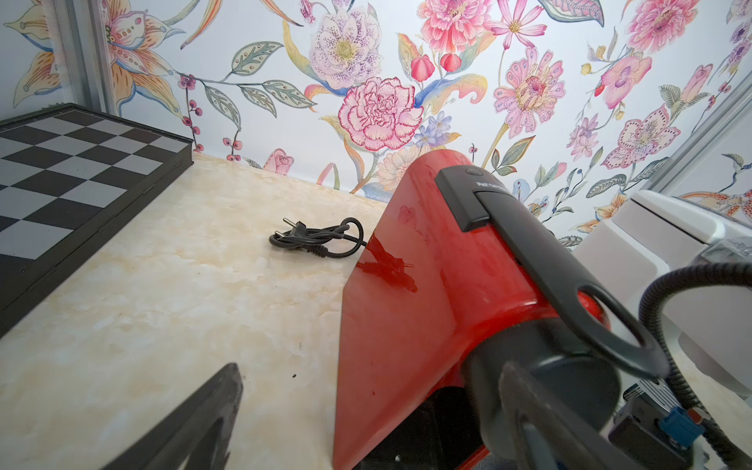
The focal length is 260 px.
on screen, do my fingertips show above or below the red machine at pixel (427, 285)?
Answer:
below
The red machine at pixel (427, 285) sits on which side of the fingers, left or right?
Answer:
right
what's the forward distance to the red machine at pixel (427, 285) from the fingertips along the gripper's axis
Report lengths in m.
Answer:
0.063
